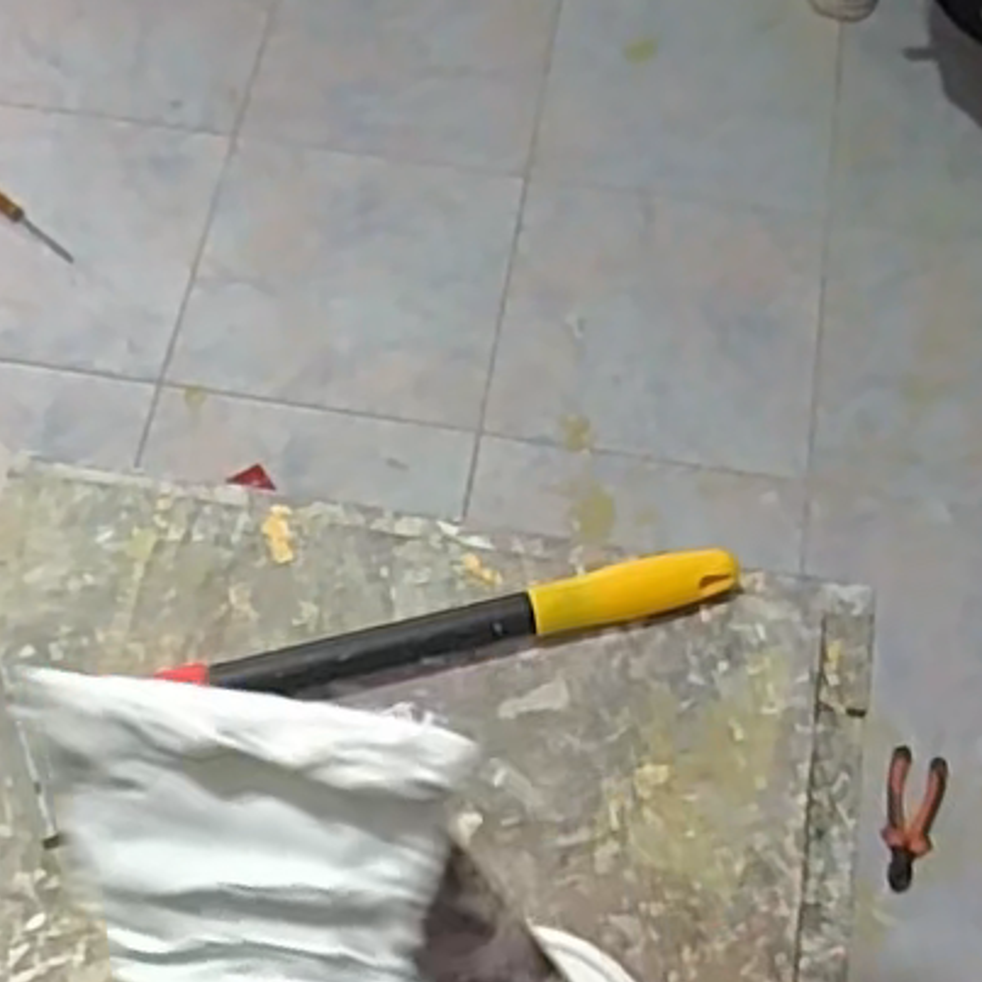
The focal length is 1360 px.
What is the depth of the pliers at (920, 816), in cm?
144.5
